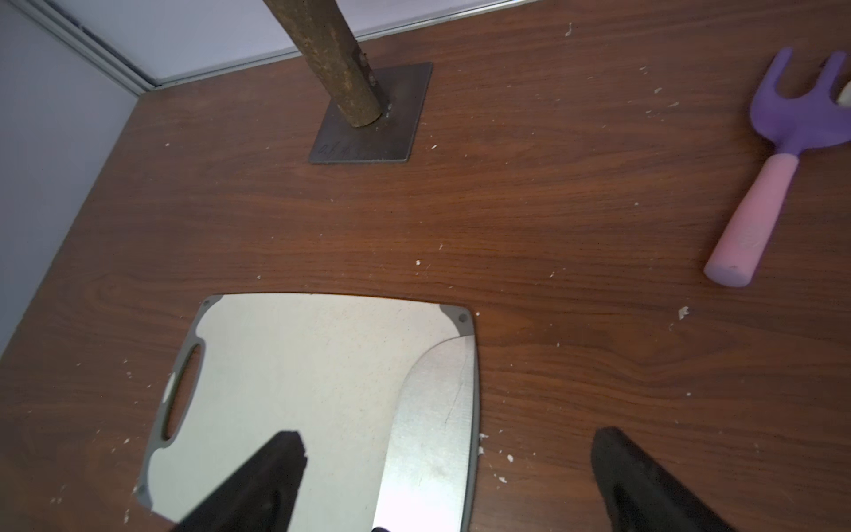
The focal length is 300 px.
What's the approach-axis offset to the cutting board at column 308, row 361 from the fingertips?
6.5 in

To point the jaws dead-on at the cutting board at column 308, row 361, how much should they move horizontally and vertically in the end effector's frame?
5.2 in left, 4.9 in down

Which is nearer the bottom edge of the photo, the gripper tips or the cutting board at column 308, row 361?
the gripper tips

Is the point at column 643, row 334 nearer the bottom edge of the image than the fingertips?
no

